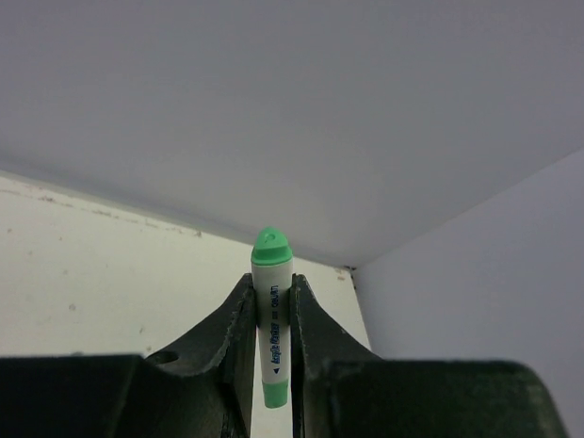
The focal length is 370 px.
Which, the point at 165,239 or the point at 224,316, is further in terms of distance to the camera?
the point at 165,239

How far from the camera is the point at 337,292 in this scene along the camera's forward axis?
2.842 feet

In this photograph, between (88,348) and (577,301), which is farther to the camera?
(577,301)

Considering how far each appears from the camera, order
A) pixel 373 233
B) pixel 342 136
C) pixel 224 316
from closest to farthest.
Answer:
pixel 224 316 → pixel 342 136 → pixel 373 233

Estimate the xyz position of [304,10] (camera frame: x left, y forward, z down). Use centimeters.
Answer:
(-1.3, 37.8, -21.6)

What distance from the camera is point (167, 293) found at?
54.9cm

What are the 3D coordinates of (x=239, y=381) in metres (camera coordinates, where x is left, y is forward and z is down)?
(0.011, 0.079, 0.035)

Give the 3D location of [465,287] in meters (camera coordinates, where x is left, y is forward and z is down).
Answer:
(-0.380, 0.789, 0.150)

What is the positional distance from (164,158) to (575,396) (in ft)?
2.561

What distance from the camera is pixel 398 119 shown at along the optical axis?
0.537m

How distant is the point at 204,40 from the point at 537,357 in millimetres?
762

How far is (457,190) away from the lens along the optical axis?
74.6 cm

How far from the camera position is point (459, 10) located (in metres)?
0.406

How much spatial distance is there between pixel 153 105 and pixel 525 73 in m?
0.502

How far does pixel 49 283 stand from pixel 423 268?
0.741 metres

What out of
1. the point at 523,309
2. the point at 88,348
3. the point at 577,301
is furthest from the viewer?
the point at 523,309

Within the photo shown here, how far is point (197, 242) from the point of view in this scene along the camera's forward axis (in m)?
0.638

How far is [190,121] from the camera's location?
47.2 cm

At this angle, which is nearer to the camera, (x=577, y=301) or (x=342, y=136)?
(x=342, y=136)

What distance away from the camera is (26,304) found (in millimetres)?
416

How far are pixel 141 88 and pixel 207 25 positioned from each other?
0.353 feet

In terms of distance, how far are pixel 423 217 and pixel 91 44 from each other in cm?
68.5

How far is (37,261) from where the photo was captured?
1.460 feet
